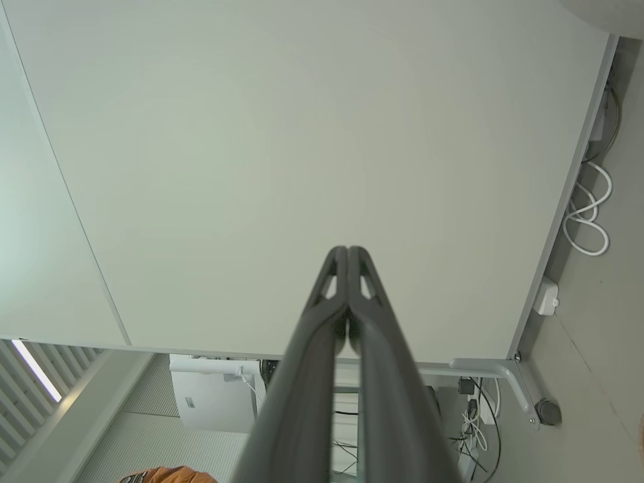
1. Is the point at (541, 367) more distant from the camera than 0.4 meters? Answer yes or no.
Yes.
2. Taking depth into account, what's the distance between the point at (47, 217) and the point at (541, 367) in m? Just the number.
1.371
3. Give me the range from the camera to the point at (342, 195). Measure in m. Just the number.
0.740
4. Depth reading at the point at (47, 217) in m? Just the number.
0.851
